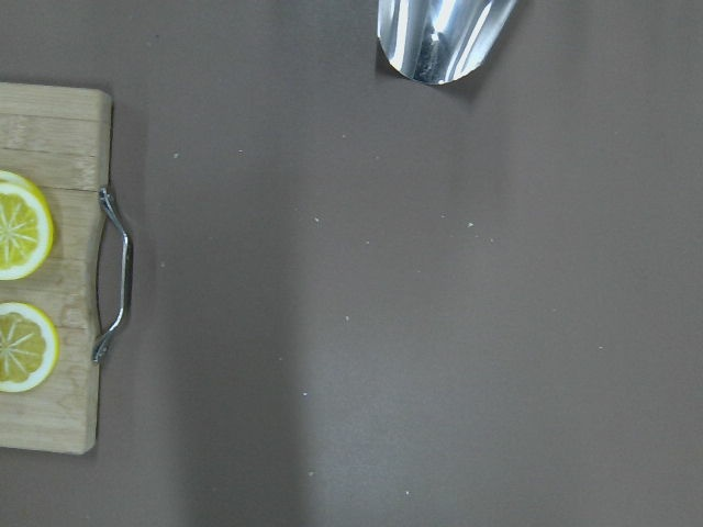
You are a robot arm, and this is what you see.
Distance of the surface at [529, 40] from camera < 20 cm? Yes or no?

No

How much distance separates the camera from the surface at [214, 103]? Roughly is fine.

Roughly 34 cm

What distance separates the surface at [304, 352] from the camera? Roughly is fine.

Roughly 35 cm

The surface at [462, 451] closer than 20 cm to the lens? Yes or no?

No

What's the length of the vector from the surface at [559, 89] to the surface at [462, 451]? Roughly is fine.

Roughly 25 cm

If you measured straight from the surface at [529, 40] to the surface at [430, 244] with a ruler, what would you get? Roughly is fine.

Roughly 15 cm

